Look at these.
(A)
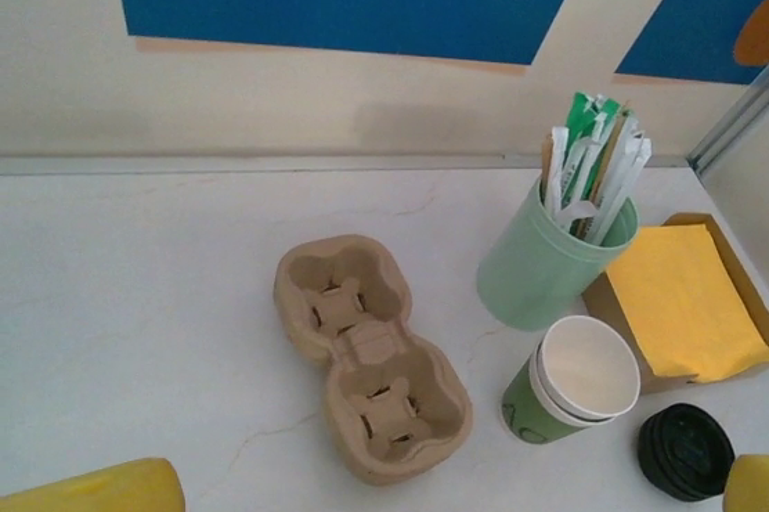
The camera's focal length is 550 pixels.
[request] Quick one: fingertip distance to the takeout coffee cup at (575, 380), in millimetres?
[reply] Around 356 mm.
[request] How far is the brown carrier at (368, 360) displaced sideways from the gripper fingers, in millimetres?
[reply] Left by 63 mm.
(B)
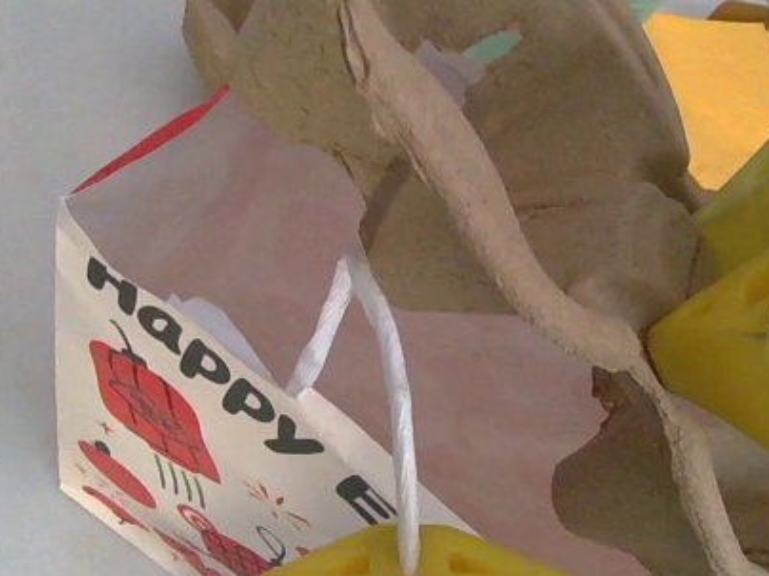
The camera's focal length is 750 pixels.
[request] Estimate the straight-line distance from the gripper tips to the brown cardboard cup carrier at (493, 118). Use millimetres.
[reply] Around 115 mm.
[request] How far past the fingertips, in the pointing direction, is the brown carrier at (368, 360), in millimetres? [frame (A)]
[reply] Around 295 mm.
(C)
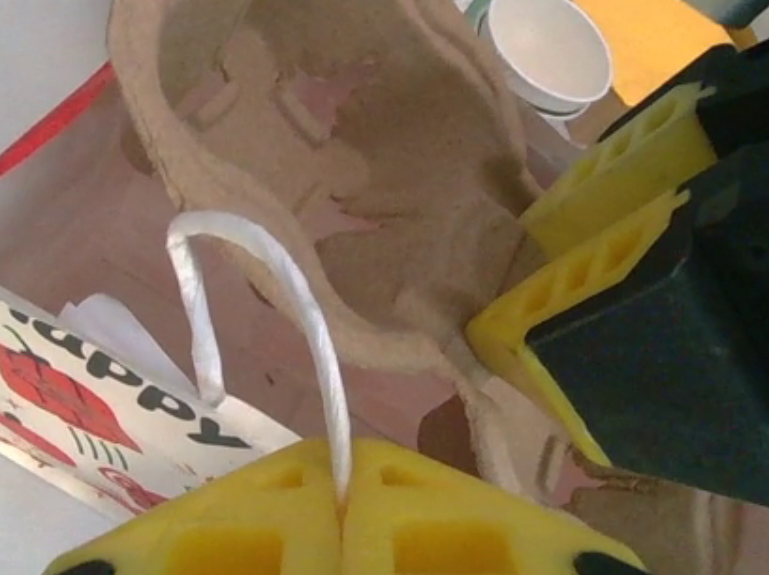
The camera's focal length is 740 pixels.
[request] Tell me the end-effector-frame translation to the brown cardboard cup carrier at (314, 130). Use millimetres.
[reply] Left by 7 mm, up by 1 mm, forward by 125 mm.
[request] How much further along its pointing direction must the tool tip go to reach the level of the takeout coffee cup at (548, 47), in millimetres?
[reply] Around 372 mm.
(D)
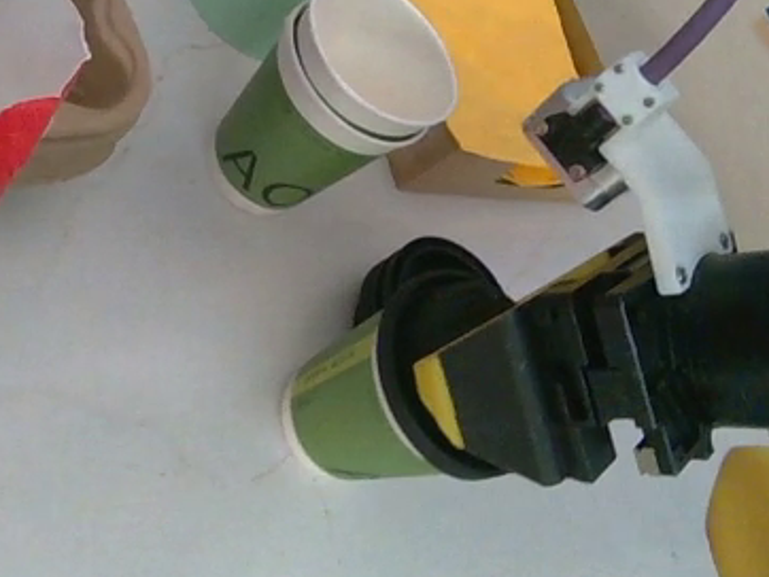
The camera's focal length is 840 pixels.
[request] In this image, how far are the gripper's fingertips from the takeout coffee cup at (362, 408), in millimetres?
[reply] Around 270 mm.
